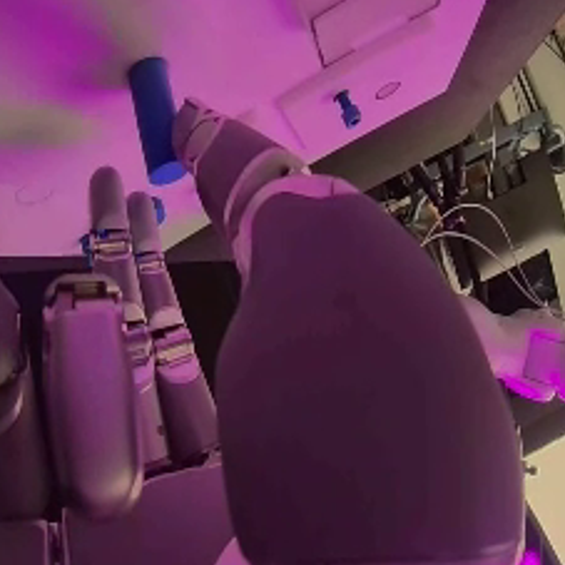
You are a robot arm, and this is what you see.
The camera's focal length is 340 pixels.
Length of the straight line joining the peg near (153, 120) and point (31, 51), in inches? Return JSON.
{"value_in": 2.0}

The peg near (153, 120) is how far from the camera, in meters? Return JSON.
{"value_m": 0.106}

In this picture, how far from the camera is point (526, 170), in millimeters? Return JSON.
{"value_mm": 1330}

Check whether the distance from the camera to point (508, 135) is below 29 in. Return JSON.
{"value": false}

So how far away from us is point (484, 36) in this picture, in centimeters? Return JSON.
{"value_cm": 25.1}

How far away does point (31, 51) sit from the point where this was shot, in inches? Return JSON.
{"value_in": 3.4}

